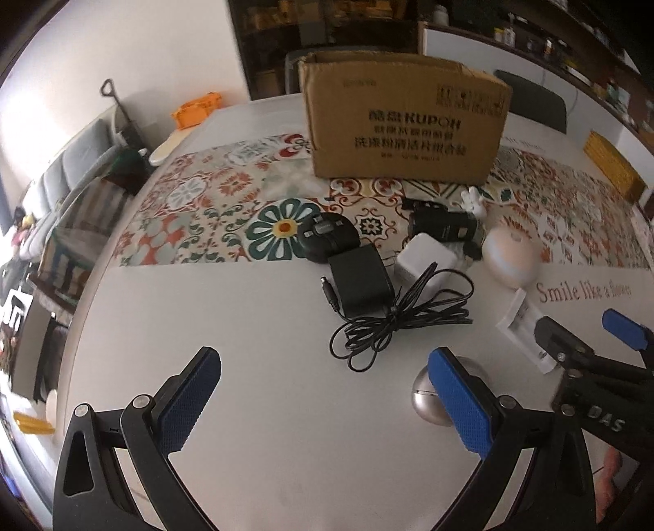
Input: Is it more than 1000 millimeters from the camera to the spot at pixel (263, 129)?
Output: Nope
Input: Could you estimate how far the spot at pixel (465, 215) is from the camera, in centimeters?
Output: Close to 21.7 centimeters.
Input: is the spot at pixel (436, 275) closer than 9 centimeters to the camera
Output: Nope
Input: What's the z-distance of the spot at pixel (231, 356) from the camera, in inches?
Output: About 7.7 inches from the camera.
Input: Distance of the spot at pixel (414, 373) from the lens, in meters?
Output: 0.173 meters.
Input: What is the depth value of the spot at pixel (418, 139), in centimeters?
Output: Estimated at 23.7 centimeters.
